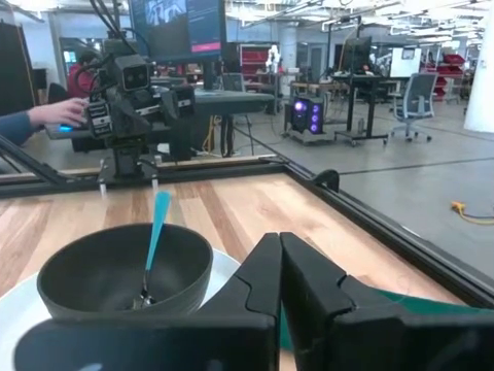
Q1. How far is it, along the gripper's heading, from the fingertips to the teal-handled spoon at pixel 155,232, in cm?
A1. Looking down the gripper's axis, the fingertips are behind the teal-handled spoon at pixel 155,232 by 22 cm.

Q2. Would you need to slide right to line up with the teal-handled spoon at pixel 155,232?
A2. No

